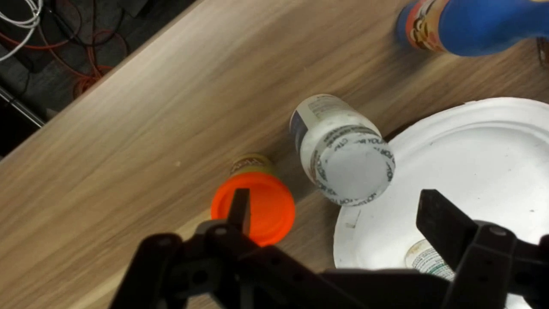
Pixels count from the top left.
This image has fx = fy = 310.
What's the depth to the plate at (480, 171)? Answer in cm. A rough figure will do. 25
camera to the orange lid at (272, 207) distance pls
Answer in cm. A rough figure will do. 19
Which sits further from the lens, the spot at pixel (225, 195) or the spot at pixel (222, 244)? spot at pixel (225, 195)
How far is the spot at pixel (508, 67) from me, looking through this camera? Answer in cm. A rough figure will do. 22
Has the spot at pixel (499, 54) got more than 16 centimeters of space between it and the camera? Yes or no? Yes
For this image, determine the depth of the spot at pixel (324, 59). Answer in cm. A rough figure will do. 21
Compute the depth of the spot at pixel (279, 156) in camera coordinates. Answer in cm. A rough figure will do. 24
